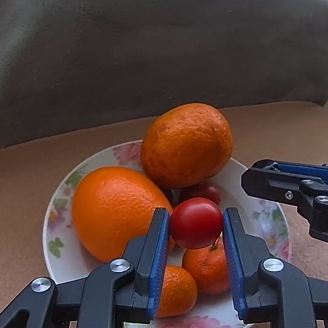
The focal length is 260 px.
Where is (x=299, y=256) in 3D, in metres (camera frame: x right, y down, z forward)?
(0.113, 0.082, 0.194)

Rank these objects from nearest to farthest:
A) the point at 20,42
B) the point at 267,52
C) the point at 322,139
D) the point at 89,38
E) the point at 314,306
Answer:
the point at 314,306, the point at 20,42, the point at 89,38, the point at 267,52, the point at 322,139

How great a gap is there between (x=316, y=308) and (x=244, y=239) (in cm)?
3.8

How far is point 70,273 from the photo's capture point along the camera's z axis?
153 mm

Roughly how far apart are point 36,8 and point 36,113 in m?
0.10

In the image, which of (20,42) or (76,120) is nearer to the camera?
(20,42)

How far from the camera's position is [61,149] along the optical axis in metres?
0.25

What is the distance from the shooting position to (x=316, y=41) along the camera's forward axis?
11.07 inches

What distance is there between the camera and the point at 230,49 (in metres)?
0.26

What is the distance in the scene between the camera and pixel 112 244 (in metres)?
0.14

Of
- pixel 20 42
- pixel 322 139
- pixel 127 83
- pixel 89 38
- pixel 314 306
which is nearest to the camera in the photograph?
pixel 314 306

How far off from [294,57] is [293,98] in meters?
0.08

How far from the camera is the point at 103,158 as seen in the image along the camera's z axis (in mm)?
224

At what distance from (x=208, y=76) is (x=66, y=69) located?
6.02 inches

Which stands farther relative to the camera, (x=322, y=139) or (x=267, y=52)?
(x=322, y=139)

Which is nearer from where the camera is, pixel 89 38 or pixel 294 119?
pixel 89 38

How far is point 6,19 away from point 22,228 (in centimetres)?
16.6

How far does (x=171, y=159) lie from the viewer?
17.1cm

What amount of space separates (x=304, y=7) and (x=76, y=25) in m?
0.26

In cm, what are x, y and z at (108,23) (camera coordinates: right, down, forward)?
(-4.8, -11.2, 18.8)

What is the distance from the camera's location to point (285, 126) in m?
0.32

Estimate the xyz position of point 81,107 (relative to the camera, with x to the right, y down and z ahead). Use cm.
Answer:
(-8.0, -5.3, 23.9)

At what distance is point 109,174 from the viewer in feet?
0.54
